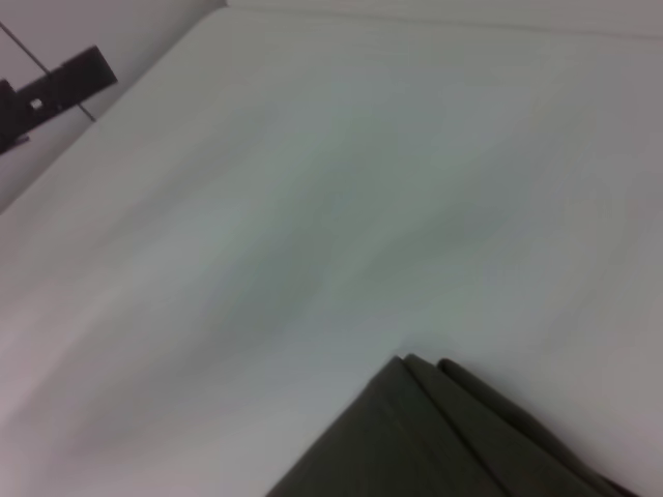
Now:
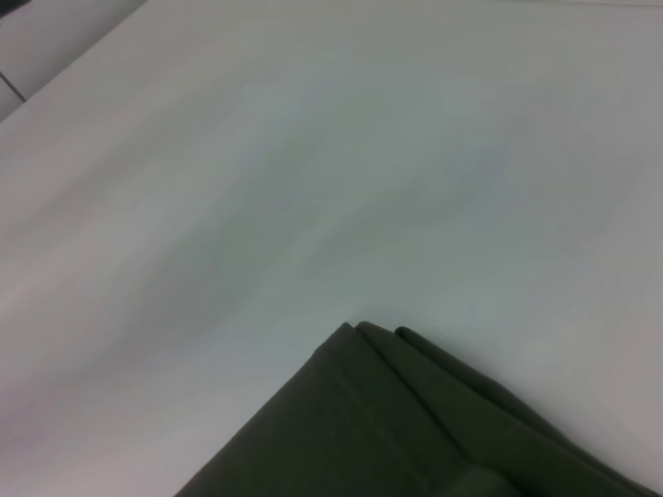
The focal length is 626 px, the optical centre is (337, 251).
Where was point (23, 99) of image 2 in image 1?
[94, 120]
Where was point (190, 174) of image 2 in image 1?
[250, 200]
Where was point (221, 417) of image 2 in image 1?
[291, 433]
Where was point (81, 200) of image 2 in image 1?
[153, 223]
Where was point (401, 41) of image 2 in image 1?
[442, 68]
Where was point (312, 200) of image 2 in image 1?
[363, 229]
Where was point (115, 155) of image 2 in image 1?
[181, 179]
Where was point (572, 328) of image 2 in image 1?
[600, 362]
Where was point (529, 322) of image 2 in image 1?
[562, 354]
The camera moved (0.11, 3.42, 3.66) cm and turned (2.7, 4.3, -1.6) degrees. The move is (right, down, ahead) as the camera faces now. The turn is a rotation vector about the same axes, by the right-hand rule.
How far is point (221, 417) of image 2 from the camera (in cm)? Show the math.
Same point in image 1: (291, 433)
Lens distortion: small
With the camera's turn undone = (291, 433) rotated by (-2.7, -4.3, 1.6) degrees = (237, 465)
Shift in y = 465 - 417 = 48 px
Pixels from centre = 465 - 251 = 214 px
Depth = (focal length · move down - pixels from centre · move ahead) / shift = (626 · 3.42 - 214 · 3.66) / 48 = (2140.92 - 783.24) / 48 = 1357.68 / 48 = 28.3 cm
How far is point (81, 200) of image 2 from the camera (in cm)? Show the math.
Same point in image 1: (153, 223)
Lens distortion: small
With the camera's turn undone = (153, 223) rotated by (-2.7, -4.3, 1.6) degrees = (101, 246)
Shift in y = 246 - 200 = 46 px
Pixels from centre = 246 - 251 = -5 px
Depth = (focal length · move down - pixels from centre · move ahead) / shift = (626 · 3.42 - (-5) · 3.66) / 46 = (2140.92 - (-18.3)) / 46 = 2159.22 / 46 = 46.9 cm
